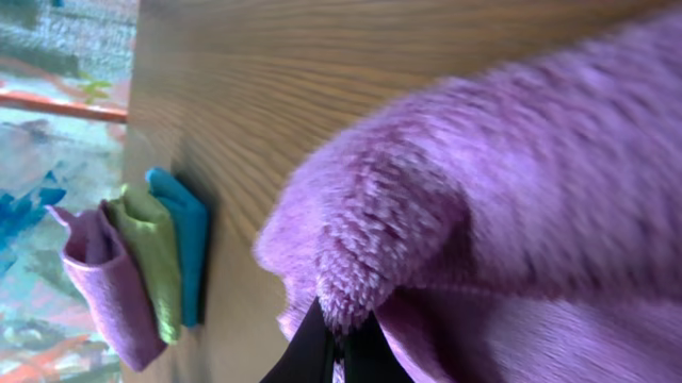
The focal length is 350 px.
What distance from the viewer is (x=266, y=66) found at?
250 millimetres

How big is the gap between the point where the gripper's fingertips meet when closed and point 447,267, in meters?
0.05

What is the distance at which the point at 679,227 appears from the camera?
8.4 cm

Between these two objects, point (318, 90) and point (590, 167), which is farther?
point (318, 90)

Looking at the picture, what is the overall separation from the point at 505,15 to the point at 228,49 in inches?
9.90

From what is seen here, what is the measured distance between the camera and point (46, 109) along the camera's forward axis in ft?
2.70

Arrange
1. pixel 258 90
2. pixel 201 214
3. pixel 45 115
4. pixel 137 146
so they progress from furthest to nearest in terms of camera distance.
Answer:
pixel 45 115 > pixel 137 146 > pixel 201 214 > pixel 258 90

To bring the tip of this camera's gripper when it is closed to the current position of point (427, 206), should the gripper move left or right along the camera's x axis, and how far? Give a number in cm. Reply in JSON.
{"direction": "right", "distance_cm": 3.1}

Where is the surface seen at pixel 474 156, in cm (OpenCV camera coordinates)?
(4.6, -1.1, 11.7)

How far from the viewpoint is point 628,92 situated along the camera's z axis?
3.54 inches

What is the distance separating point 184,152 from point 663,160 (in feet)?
1.32

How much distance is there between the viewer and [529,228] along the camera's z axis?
0.11m

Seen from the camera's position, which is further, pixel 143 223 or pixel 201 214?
pixel 201 214

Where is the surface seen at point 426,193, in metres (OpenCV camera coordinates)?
(0.031, 0.001, 0.120)

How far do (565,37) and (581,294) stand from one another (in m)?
0.08

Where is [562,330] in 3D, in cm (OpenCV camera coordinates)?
(6.7, 4.2, 10.2)

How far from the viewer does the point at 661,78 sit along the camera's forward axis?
0.281 feet

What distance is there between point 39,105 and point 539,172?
1066 mm

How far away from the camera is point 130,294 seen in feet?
0.93

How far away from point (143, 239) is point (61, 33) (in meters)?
0.81

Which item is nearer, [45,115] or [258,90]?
[258,90]

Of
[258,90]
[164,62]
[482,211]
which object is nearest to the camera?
[482,211]

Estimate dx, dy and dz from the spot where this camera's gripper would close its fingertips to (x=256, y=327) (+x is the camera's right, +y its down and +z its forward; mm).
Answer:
(-59, 64, 154)

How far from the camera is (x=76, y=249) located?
29.0cm

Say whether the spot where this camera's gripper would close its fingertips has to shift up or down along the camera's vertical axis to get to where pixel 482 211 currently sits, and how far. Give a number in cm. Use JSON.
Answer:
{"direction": "up", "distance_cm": 2.8}

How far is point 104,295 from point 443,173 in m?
0.28

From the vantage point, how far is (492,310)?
0.12 metres
